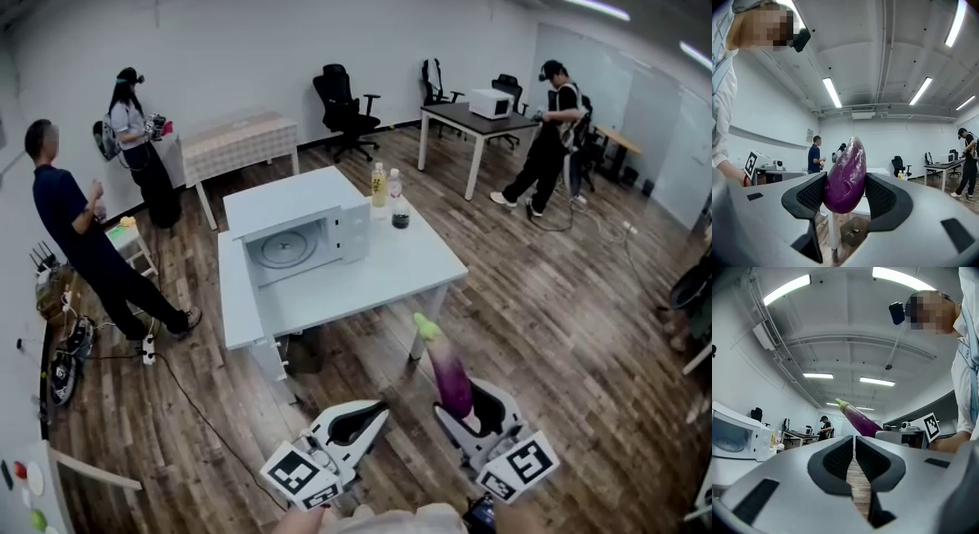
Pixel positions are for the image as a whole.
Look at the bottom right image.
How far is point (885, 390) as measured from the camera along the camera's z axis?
416.0 centimetres

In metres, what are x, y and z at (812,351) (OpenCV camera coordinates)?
(-1.312, -1.881, 2.663)

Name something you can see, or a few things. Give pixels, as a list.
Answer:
- microwave [729, 434]

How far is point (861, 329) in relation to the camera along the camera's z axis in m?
1.556

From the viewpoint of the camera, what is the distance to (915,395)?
2.681 m

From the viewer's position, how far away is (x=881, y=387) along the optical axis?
3963 millimetres

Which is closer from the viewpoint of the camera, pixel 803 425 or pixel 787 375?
pixel 787 375

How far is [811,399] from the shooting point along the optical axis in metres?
5.130

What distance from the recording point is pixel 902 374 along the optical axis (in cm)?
275.2

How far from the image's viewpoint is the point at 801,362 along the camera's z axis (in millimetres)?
3267

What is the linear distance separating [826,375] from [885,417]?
16.488 ft

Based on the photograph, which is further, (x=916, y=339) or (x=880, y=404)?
(x=880, y=404)

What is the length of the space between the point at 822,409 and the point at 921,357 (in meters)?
6.608

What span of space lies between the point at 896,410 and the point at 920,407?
5.907ft

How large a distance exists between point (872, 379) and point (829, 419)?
4633 millimetres

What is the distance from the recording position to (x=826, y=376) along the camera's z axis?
2.683 meters

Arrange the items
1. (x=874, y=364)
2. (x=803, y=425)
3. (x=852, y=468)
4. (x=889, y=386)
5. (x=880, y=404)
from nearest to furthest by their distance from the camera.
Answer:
(x=852, y=468)
(x=874, y=364)
(x=889, y=386)
(x=803, y=425)
(x=880, y=404)

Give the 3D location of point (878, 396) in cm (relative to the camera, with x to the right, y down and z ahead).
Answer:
(223.8, -26.5, 502.5)
